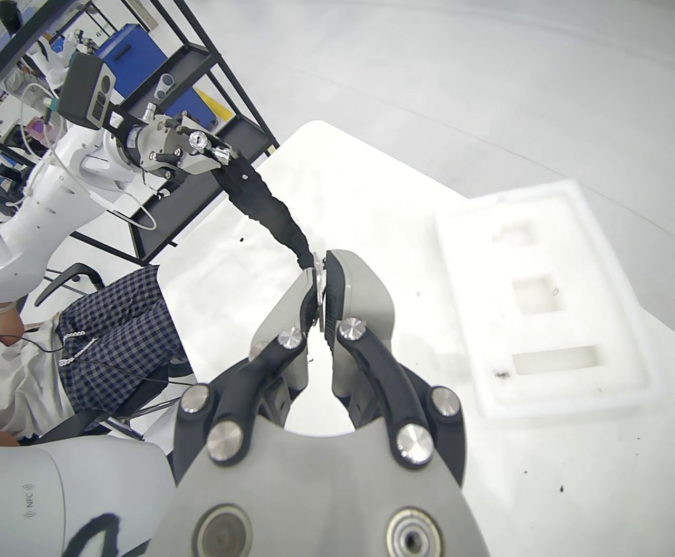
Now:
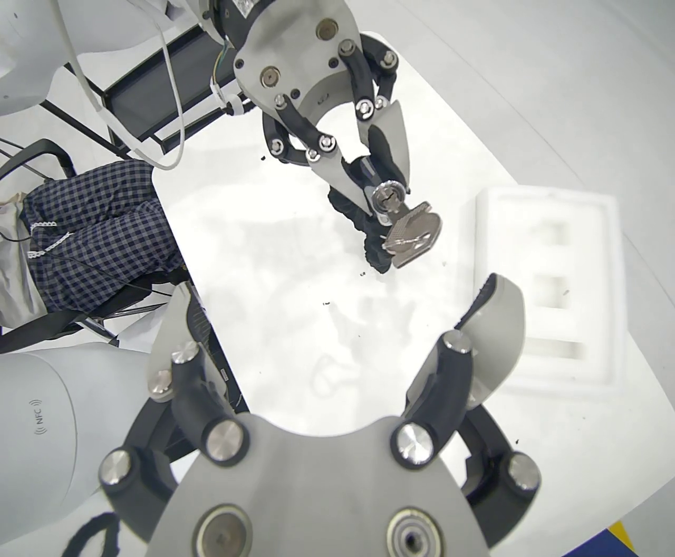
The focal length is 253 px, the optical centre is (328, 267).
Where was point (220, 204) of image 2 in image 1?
[211, 287]
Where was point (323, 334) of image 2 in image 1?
[311, 395]
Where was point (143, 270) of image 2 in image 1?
[158, 362]
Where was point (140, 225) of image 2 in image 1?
[152, 321]
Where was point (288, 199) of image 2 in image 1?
[266, 268]
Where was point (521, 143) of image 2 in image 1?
[499, 167]
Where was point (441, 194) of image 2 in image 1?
[400, 230]
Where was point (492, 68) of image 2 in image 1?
[452, 115]
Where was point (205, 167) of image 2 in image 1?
[198, 258]
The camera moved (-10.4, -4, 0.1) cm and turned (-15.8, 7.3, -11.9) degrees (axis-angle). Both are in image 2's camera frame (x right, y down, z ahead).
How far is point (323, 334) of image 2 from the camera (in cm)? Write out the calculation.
Same point in image 1: (311, 395)
Lens distortion: small
With the camera's turn undone = (311, 395) rotated by (15.8, -7.3, 11.9) degrees = (264, 310)
Shift in x = 264 − 323 = -59 px
Pixels from centre = 264 − 328 = -64 px
Depth = (focal length × move right − pixels from centre × move ahead) / shift = (253 × (-10.4) − (-64) × 0.1) / (-59) = (-2631.2 − (-6.4)) / (-59) = -2624.8 / (-59) = 44.5 cm
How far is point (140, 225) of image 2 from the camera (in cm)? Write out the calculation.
Same point in image 1: (152, 321)
Lens distortion: small
With the camera's turn undone = (152, 321) rotated by (15.8, -7.3, 11.9) degrees = (99, 208)
Shift in x = 99 − 140 = -41 px
Pixels from centre = 99 − 328 = -229 px
Depth = (focal length × move right − pixels from centre × move ahead) / shift = (253 × (-10.4) − (-229) × 0.1) / (-41) = (-2631.2 − (-22.9)) / (-41) = -2608.3 / (-41) = 63.6 cm
